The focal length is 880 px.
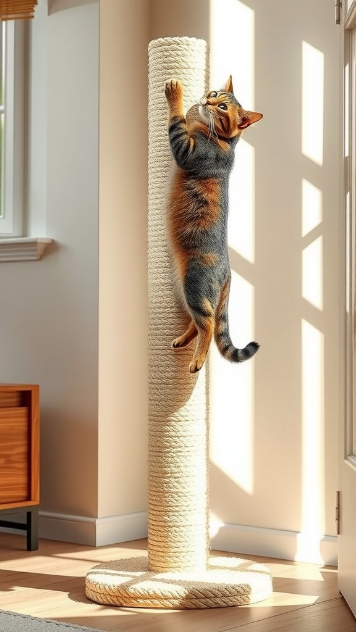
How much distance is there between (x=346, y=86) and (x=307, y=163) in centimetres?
47

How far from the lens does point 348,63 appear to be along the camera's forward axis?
2.19 meters

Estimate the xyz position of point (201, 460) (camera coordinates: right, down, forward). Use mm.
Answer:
(61, 374, 2270)

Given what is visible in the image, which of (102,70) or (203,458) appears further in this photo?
(102,70)

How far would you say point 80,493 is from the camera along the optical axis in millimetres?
2887

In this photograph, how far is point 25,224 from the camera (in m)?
3.11

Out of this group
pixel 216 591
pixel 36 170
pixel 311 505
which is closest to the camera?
pixel 216 591

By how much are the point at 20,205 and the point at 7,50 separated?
55cm

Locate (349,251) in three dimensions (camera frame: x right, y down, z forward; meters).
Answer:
(0.42, -0.16, 2.15)

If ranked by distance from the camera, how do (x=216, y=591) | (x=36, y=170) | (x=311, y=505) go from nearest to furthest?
(x=216, y=591)
(x=311, y=505)
(x=36, y=170)

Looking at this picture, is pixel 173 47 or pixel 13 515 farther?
pixel 13 515

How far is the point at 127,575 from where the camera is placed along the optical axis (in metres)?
2.20

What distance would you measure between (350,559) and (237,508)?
2.46 ft

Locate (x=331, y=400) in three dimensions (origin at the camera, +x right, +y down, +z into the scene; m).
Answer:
(0.45, 0.25, 2.57)

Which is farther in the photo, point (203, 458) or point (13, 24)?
point (13, 24)

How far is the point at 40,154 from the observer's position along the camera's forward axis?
307cm

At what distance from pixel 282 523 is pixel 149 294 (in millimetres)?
866

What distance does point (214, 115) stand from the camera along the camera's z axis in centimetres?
217

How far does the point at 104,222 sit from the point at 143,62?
0.61m

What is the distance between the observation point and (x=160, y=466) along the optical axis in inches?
88.6

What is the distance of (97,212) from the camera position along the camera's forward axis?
2.87 metres

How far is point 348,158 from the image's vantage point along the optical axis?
2180mm

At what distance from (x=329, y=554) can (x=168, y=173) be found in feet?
3.93
